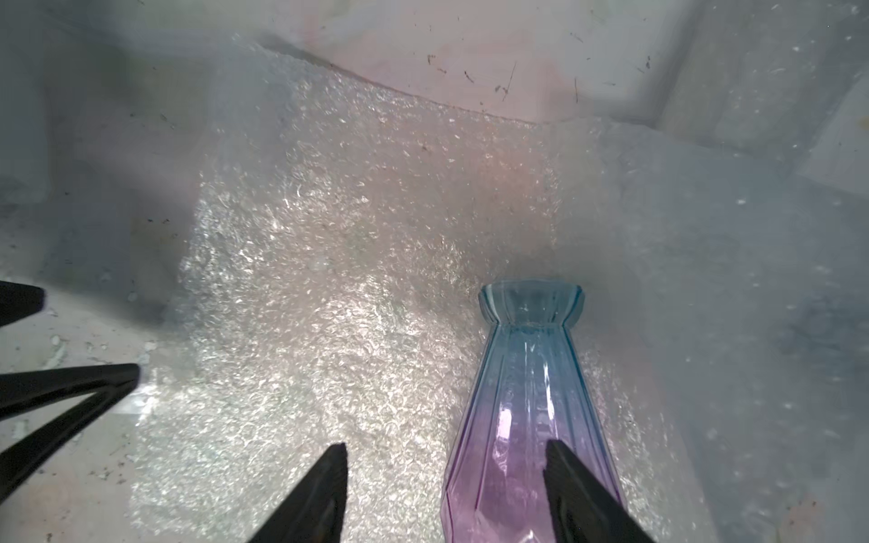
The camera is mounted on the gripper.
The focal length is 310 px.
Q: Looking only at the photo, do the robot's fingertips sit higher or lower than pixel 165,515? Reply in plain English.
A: In the photo, the robot's fingertips appear higher than pixel 165,515.
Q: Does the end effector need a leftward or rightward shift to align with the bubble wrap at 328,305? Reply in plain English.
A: Left.
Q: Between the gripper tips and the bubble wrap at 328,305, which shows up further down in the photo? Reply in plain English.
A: In the photo, the gripper tips appear further down.
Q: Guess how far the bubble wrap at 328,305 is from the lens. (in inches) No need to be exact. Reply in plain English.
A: It's about 8 in away.
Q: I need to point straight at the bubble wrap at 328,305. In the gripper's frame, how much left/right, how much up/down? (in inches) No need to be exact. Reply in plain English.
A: Shift 3 in to the left and 1 in down.
